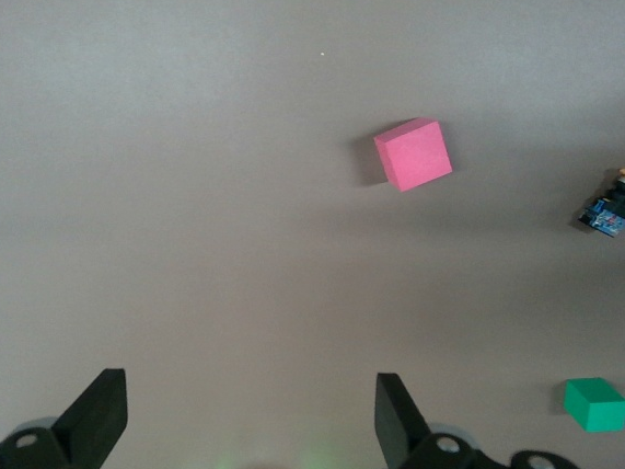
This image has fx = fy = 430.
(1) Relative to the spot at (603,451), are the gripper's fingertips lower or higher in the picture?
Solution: Higher.
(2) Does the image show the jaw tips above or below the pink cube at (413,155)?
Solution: Below.
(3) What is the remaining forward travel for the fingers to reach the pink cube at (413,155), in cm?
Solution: 30.7 centimetres.
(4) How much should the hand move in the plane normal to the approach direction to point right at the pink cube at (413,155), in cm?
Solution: Right 15.6 centimetres, up 12.3 centimetres.
